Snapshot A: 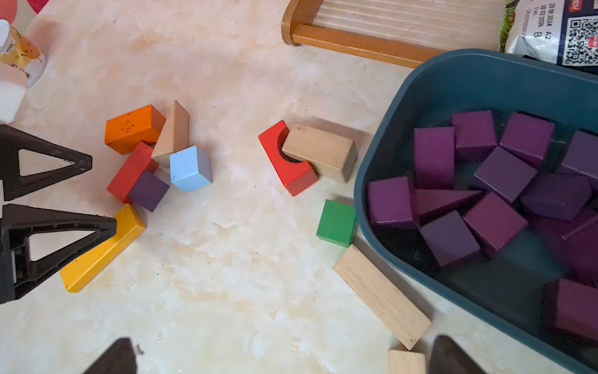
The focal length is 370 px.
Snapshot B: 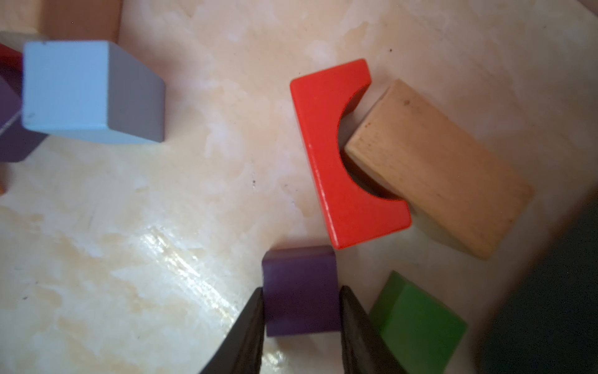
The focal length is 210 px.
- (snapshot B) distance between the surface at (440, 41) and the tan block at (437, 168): 7.2 cm
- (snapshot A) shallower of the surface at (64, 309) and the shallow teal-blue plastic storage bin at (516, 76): the shallow teal-blue plastic storage bin at (516, 76)
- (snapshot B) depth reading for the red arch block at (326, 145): 7.4 cm
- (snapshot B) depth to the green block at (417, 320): 8.4 cm
